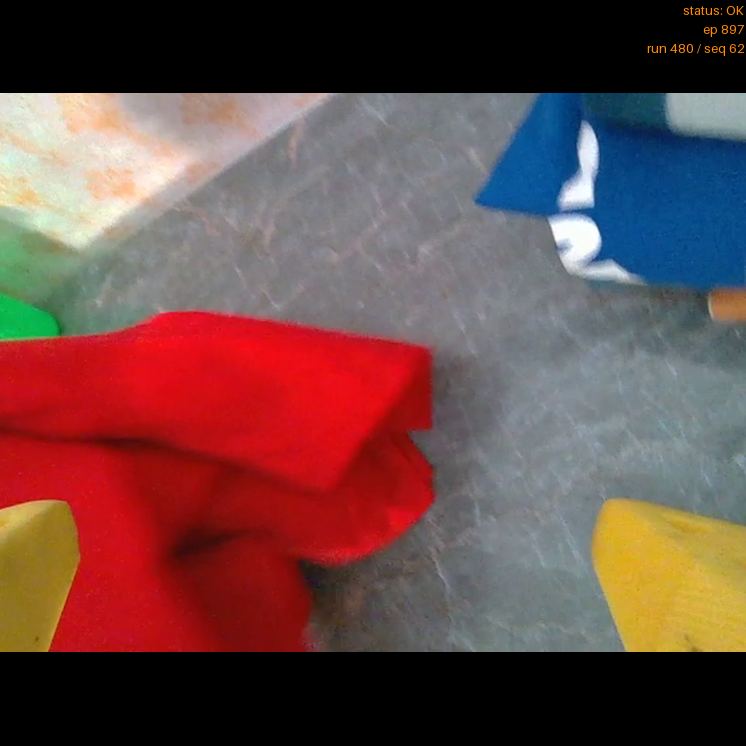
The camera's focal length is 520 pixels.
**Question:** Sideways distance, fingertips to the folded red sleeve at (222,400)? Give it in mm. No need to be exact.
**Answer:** 48 millimetres to the left

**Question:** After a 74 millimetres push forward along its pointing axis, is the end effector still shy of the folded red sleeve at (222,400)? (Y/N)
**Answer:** Y

